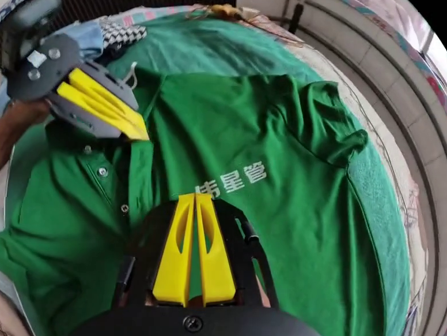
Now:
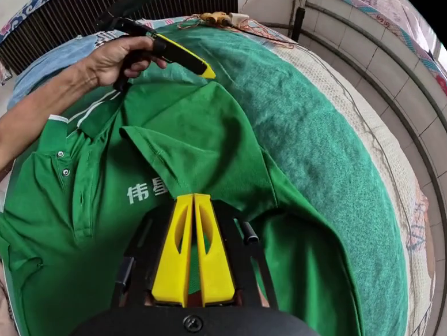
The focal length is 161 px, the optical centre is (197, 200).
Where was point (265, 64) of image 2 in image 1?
[291, 65]
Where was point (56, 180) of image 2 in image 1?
[88, 182]
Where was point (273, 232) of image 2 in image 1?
[327, 219]
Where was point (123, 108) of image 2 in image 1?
[160, 100]
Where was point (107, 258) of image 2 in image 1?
hidden
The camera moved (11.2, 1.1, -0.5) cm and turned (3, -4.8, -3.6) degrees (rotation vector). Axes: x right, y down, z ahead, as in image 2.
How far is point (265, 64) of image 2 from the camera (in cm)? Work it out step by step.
Match in image 1: (291, 65)
Lens distortion: too large to triangulate
Depth by eye ≈ 26.5 cm
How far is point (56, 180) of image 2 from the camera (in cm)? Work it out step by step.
Match in image 1: (88, 182)
Lens distortion: too large to triangulate
Depth by eye ≈ 22.1 cm
